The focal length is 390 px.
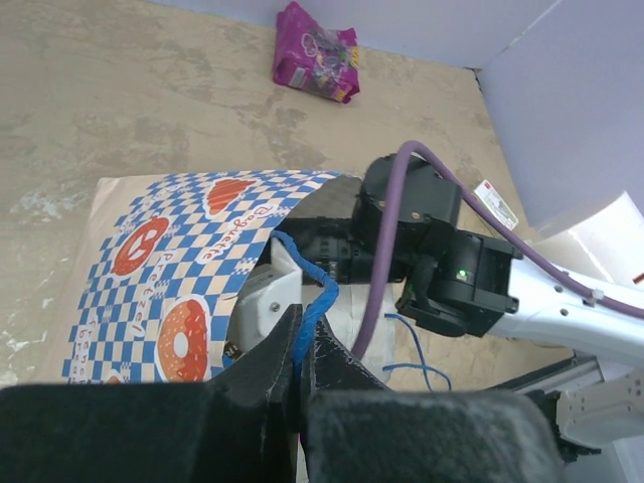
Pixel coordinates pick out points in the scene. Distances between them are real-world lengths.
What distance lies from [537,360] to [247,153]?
65.7cm

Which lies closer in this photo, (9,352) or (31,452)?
(31,452)

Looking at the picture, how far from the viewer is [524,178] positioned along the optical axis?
0.91m

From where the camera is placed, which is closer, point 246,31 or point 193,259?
point 193,259

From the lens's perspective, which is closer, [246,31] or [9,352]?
[9,352]

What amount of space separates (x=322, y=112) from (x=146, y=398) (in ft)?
2.33

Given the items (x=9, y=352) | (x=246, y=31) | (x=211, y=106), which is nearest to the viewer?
(x=9, y=352)

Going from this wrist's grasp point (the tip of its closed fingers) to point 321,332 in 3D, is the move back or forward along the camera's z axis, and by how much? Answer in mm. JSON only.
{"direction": "back", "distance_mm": 35}

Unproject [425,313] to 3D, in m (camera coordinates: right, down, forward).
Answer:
(0.076, 0.053, 0.302)

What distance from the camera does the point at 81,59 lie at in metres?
0.53

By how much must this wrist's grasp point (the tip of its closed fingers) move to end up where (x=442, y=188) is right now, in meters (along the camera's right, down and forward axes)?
(0.083, -0.062, 0.107)

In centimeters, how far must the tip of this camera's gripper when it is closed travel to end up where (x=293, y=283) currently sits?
9.4

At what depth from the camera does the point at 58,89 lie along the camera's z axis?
1.657 feet

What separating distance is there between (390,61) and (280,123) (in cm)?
33.9

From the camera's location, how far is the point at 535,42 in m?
0.87

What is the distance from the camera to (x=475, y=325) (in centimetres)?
31.4

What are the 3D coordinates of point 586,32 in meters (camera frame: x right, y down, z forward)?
(0.524, -0.429, 0.782)

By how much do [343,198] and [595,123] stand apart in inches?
28.08

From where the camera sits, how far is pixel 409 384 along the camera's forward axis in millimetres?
600

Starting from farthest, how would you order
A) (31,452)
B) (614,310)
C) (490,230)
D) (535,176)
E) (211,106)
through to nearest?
(535,176) > (490,230) > (211,106) > (614,310) > (31,452)

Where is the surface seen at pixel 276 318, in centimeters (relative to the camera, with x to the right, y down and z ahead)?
(-3.0, 4.3, 23.0)

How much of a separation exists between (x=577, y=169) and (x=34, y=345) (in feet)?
3.15

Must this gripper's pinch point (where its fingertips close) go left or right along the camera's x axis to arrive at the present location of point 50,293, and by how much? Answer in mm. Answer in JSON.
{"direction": "left", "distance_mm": 299}

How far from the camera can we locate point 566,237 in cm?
55.4

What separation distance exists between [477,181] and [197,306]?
2.471ft

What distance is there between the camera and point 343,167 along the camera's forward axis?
2.226 ft

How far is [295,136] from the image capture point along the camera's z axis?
2.144 ft
